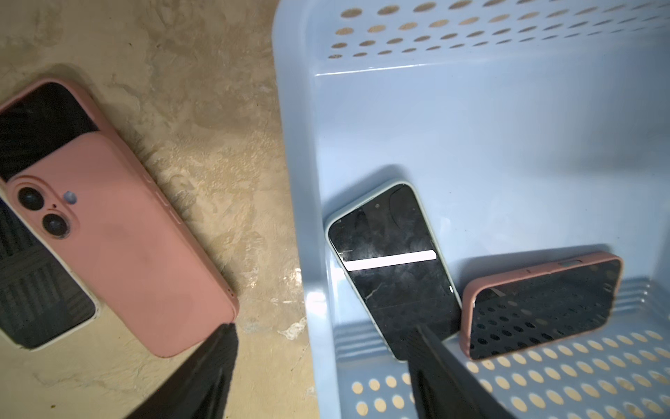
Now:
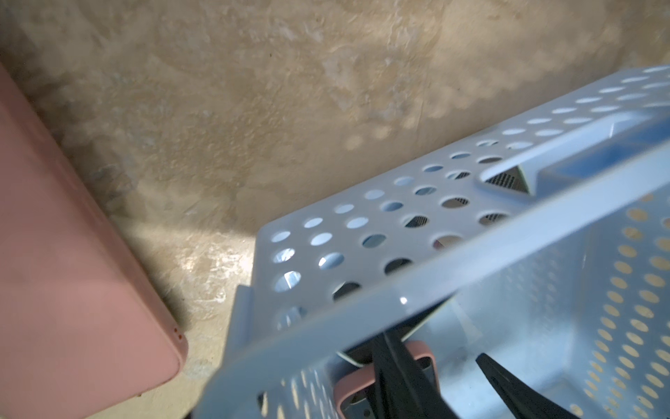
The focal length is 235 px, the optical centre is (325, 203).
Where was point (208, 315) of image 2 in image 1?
[250, 283]
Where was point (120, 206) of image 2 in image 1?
[189, 214]
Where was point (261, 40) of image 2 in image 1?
[250, 98]
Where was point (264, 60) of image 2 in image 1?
[254, 109]
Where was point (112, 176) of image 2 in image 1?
[182, 197]
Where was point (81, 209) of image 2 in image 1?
[169, 216]
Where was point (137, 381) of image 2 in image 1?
[211, 326]
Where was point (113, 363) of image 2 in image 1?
[197, 313]
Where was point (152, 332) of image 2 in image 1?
[215, 290]
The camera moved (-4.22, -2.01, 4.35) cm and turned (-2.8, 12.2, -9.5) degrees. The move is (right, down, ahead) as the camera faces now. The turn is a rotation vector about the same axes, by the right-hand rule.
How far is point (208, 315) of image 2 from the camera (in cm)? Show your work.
Same point in image 1: (250, 283)
Lens distortion: small, but non-square pixels can throw off triangulation
Depth by eye ≈ 12.8 cm
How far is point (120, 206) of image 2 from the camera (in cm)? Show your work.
Same point in image 1: (189, 214)
Lens distortion: small
Without the rotation = (189, 214) rotated by (2.8, -12.2, 9.5) degrees = (113, 172)
Parallax in y = 172 − 206 = -34 px
Pixels from centre = 172 − 203 = -31 px
Depth = (focal length × move down − pixels from centre × move ahead) / parallax = (235 × (-2.01) − (-31) × 4.35) / (-34) = (-472.35 − (-134.85)) / (-34) = -337.5 / (-34) = 9.9 cm
